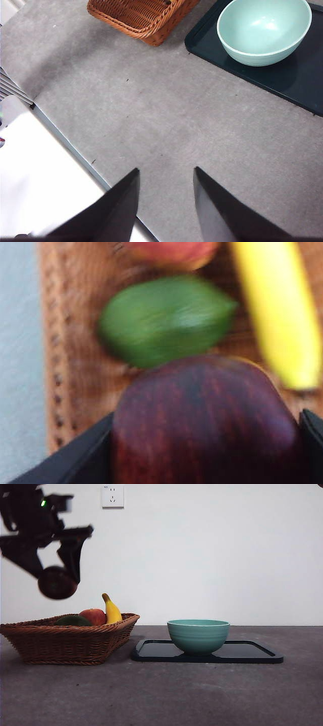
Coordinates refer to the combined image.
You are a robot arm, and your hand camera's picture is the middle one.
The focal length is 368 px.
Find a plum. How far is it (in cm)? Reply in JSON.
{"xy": [210, 443], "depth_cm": 9.0}
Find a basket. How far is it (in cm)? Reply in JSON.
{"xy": [67, 300], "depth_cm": 22.3}
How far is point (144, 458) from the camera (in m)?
0.092
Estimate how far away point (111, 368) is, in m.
0.245
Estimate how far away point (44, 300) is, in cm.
21.9
